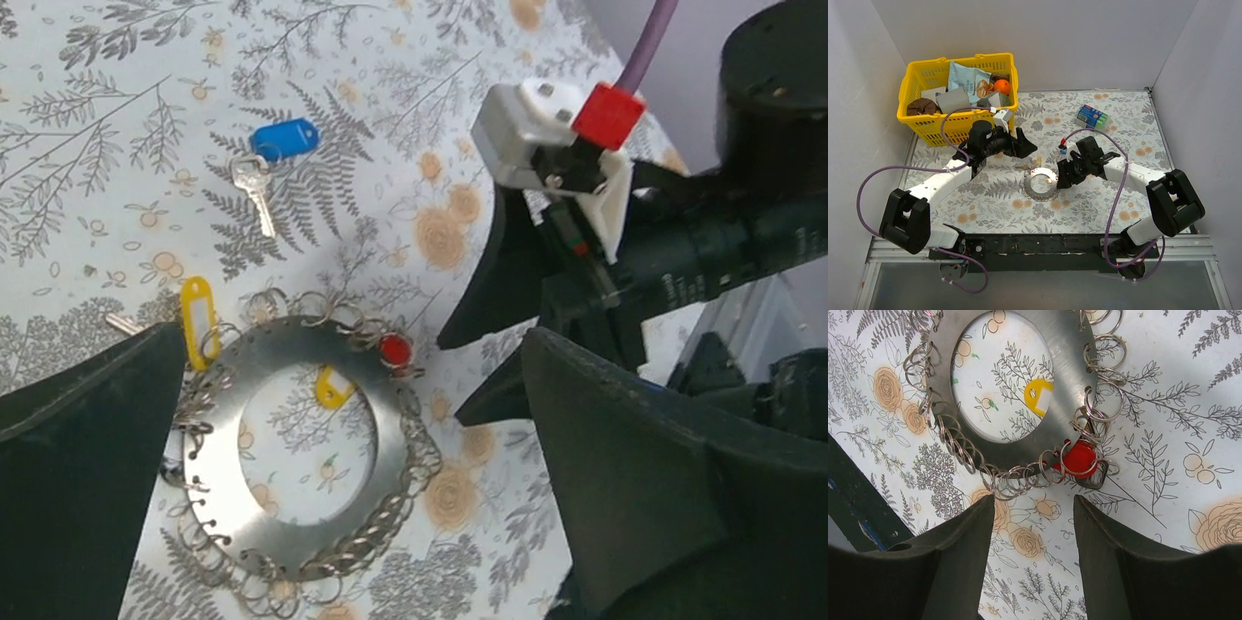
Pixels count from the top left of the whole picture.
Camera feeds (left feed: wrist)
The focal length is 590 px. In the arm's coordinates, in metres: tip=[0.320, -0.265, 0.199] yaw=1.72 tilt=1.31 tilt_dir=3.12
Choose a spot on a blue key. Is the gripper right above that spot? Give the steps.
Blue key: pixel (284, 141)
Where the gripper would land: (161, 417)
Gap right in the image ≈ 0.050 m
Gap up in the image ≈ 0.171 m
Image right, in the arm's axes = (cos(yaw), sin(yaw)) = (cos(1.72), sin(1.72)) = (-0.149, 0.989)
Image up, in the arm's axes = (-sin(yaw), cos(yaw)) = (-0.989, -0.149)
Move = gap right × image right + gap up × image up = 0.050 × (-0.149, 0.989) + 0.171 × (-0.989, -0.149) = (-0.177, 0.024) m
Goal = tip + move = (0.320, -0.265) + (-0.177, 0.024) = (0.143, -0.241) m
Distance to move = √((-0.177)² + 0.024²) = 0.179 m
Lined up (within 0.02 m)? 0.179 ≥ 0.02, so no
